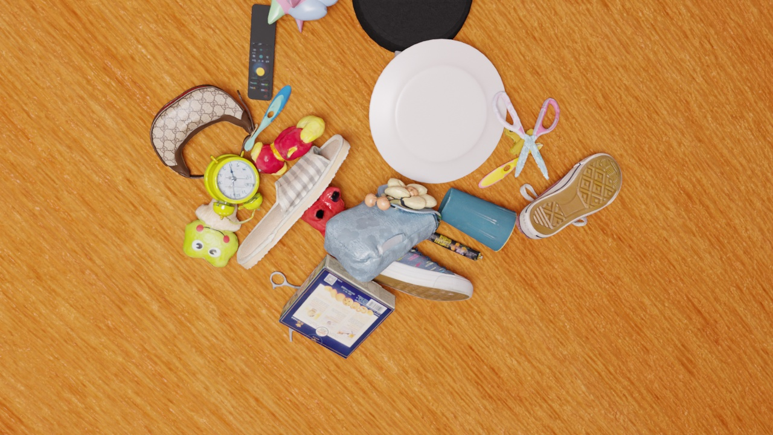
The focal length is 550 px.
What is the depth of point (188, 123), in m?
0.879
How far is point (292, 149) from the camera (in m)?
0.868
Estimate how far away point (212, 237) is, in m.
0.913
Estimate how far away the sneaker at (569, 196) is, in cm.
97.1
